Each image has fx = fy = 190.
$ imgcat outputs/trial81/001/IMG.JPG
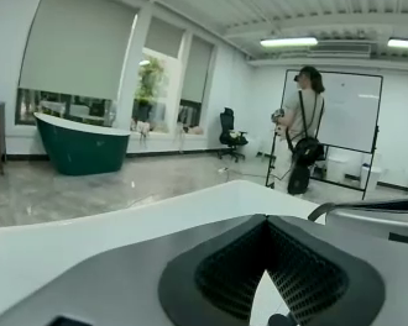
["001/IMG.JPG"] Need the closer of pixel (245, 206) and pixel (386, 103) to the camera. Pixel (245, 206).
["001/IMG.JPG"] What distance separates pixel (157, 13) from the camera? Approximately 2.71 m.
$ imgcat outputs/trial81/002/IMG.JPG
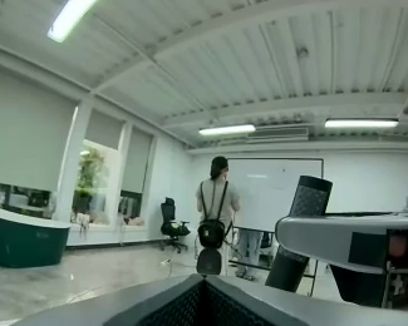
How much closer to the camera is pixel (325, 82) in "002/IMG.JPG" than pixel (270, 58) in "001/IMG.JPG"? 1.60 m.
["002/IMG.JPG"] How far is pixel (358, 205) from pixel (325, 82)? Approximately 2.48 m.
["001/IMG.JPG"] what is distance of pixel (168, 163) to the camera Approximately 3.36 m.
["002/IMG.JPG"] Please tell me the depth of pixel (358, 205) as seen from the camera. Approximately 3.10 m.
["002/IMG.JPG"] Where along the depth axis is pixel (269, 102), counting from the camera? Approximately 3.03 m.
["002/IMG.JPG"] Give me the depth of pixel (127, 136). Approximately 3.69 m.
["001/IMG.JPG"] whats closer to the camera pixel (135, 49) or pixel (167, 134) Pixel (135, 49).
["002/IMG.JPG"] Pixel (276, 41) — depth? Approximately 1.90 m.
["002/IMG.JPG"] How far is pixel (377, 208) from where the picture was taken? Approximately 2.89 m.
